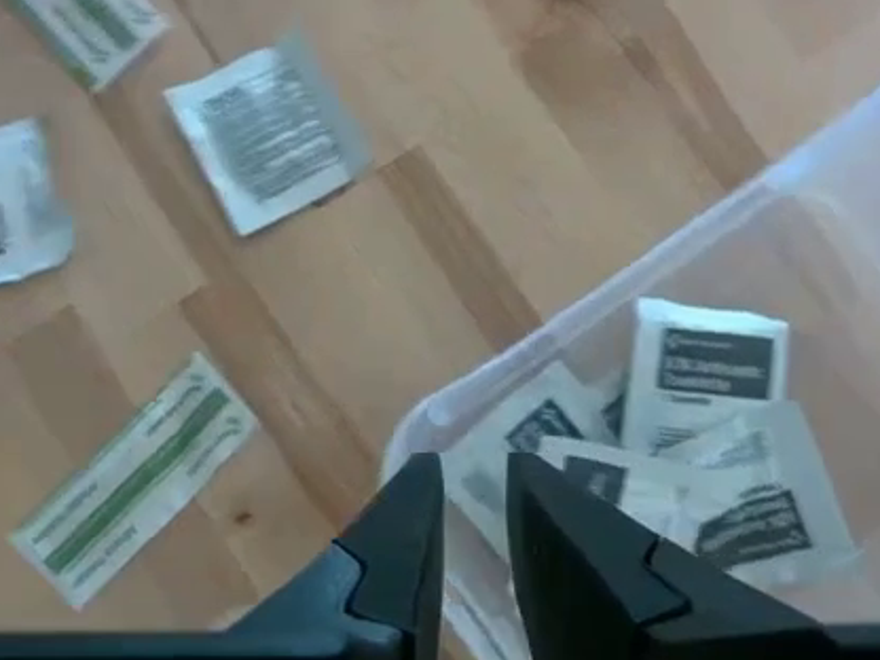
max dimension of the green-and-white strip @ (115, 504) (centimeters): 8.7
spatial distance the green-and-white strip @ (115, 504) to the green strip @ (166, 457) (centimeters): 2.3
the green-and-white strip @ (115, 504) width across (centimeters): 3.2
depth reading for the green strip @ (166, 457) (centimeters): 23.1
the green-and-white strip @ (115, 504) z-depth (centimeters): 23.0
